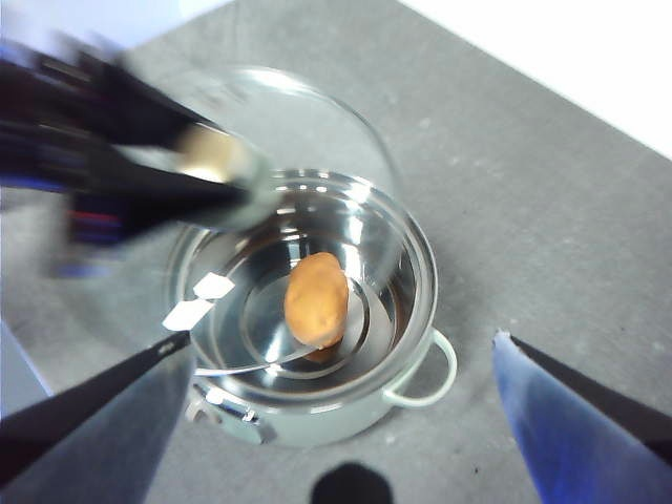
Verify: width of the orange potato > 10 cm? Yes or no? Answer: No.
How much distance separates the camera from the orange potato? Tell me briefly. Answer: Looks like 43.0 cm.
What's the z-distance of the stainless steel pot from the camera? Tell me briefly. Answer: Approximately 46.0 cm.
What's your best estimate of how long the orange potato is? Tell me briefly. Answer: Roughly 9.0 cm at its longest.
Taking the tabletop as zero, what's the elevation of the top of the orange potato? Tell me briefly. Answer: Its top is 10.8 cm up.
